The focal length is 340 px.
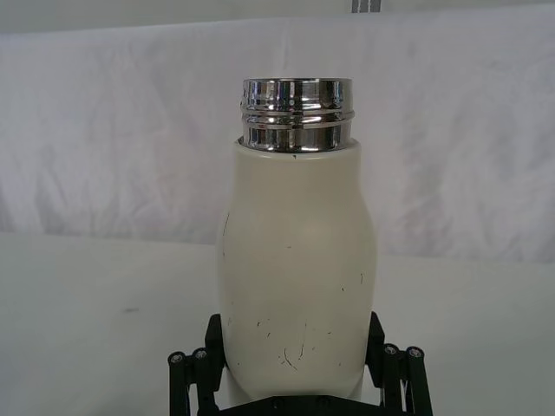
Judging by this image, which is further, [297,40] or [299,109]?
[297,40]

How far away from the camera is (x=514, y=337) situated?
1.019ft

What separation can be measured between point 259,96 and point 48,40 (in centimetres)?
56.0

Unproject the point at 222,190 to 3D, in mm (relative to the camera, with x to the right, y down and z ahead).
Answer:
(-89, -36, 530)

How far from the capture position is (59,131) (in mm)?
546

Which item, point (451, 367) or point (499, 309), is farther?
point (499, 309)

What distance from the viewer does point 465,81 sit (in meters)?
0.428

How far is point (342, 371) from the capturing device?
141 mm

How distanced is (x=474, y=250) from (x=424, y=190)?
4.77 inches

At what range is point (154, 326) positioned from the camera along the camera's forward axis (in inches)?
13.20

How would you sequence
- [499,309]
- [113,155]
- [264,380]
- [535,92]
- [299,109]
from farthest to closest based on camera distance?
[113,155]
[535,92]
[499,309]
[264,380]
[299,109]

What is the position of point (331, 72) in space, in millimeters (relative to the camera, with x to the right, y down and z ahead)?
(68, -185, 446)

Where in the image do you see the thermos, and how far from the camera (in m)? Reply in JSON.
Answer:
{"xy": [296, 286], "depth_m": 0.121}

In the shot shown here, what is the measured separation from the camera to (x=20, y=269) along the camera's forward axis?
0.447 m

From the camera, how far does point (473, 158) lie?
45.7 centimetres

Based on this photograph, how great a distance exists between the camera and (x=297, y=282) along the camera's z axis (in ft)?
0.395

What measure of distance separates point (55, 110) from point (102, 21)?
0.285 metres

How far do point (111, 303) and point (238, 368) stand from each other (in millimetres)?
283
